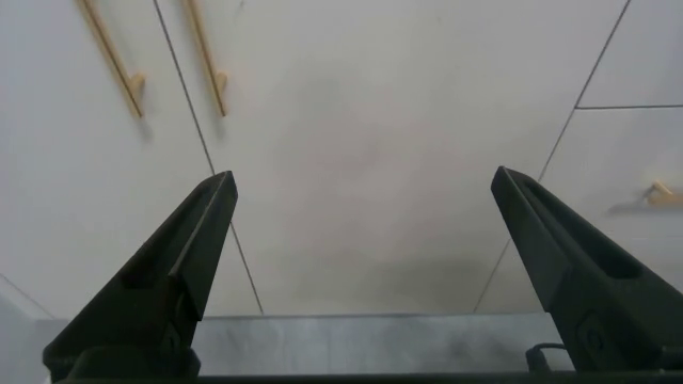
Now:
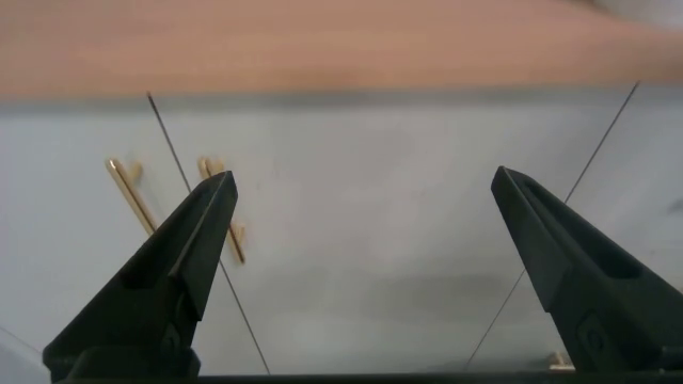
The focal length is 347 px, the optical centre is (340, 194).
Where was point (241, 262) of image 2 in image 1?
[223, 116]
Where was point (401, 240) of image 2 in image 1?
[409, 81]
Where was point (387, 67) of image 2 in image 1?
out of view
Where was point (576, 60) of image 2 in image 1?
out of view
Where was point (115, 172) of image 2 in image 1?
out of view
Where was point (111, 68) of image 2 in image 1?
out of view
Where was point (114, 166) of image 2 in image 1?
out of view
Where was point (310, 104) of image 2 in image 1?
out of view
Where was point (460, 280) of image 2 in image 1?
[476, 156]
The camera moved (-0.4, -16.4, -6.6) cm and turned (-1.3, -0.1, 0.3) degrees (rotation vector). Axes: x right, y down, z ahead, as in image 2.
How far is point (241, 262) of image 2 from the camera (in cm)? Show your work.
Same point in image 1: (223, 116)
Lens distortion: small
Corrected for the turn = (223, 116) rotated by (1.3, 0.1, -0.3) degrees = (223, 108)
Disparity in y = 108 - 262 = -154 px
Pixels from centre = 108 - 194 = -86 px
Depth = (focal length * move down - pixels from centre * move ahead) / disparity = (347 * (-16.4) - (-86) * (-6.6)) / (-154) = (-5690.8 - 567.6) / (-154) = -6258.4 / (-154) = 40.6 cm
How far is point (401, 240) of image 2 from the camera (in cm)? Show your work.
Same point in image 1: (409, 81)
Lens distortion: small
Corrected for the turn = (409, 81) rotated by (1.3, 0.1, -0.3) degrees = (410, 72)
Disparity in y = 72 - 240 = -168 px
Pixels from centre = 72 - 194 = -122 px
Depth = (focal length * move down - pixels from centre * move ahead) / disparity = (347 * (-16.4) - (-122) * (-6.6)) / (-168) = (-5690.8 - 805.2) / (-168) = -6496 / (-168) = 38.7 cm
